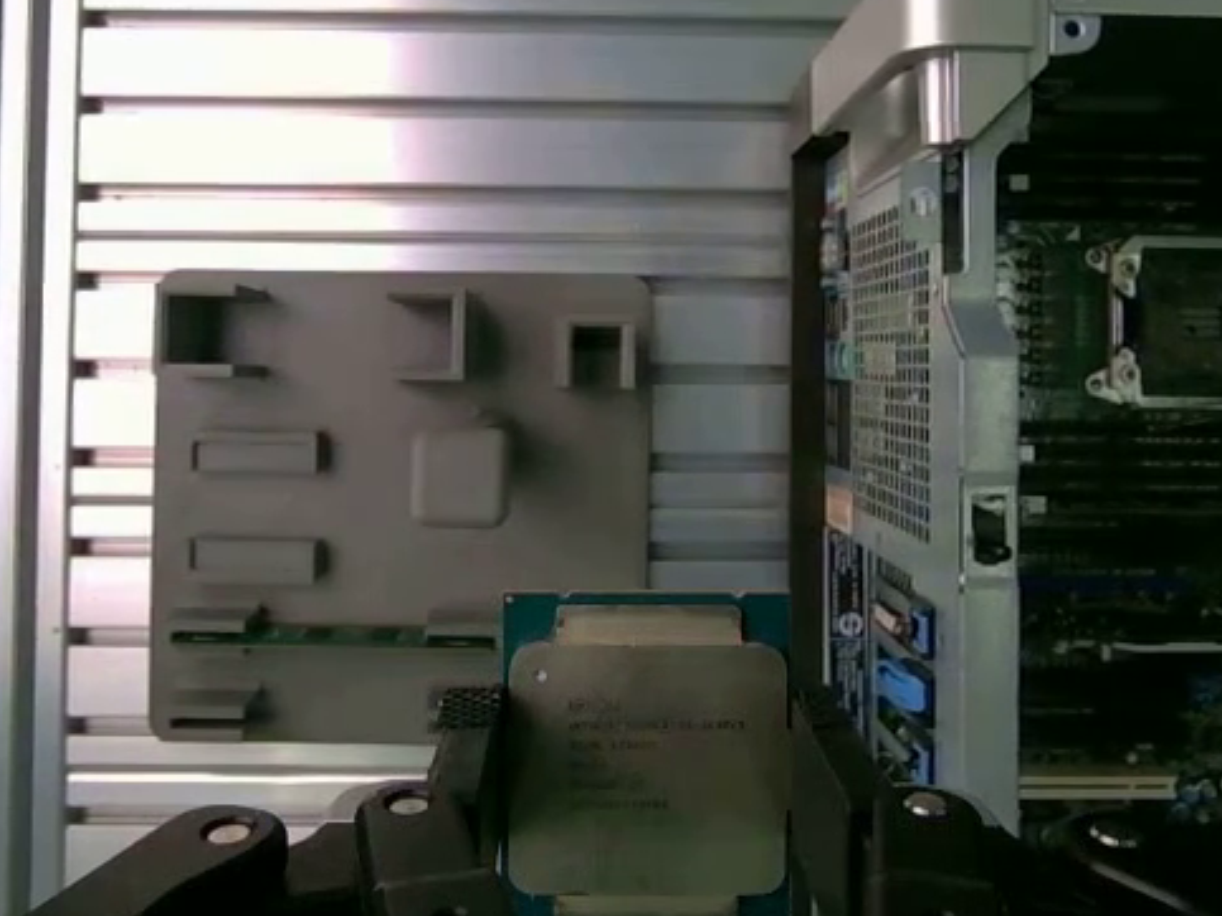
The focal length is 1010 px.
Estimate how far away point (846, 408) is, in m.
0.41
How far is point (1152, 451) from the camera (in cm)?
43.4
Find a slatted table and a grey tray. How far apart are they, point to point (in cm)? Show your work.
Slatted table: at (416, 97), depth ≈ 45.6 cm
Grey tray: at (289, 555), depth ≈ 43.1 cm
Offset in the image plane ≈ 20.9 cm
Depth offset = 45.6 - 43.1 = 2.5 cm
Total distance = sqrt(offset in the image plane^2 + depth offset^2) = sqrt(20.9^2 + 2.5^2) = 21.0 cm
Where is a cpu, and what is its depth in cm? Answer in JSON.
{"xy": [646, 755], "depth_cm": 15.1}
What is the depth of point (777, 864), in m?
0.15
